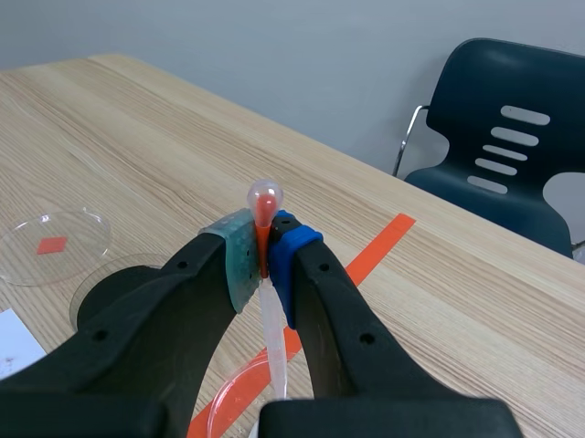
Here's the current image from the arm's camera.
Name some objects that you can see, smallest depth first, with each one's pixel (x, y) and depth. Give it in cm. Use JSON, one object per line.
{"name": "clear petri dish", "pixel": [233, 400], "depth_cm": 23.1}
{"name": "orange tape strip", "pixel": [246, 389], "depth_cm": 23.8}
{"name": "white paper", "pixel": [19, 349], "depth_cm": 24.1}
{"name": "clear petri dish", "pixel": [40, 250], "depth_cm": 31.1}
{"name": "clear petri dish", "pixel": [157, 261], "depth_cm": 31.6}
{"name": "dark blue chair", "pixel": [511, 116], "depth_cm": 80.1}

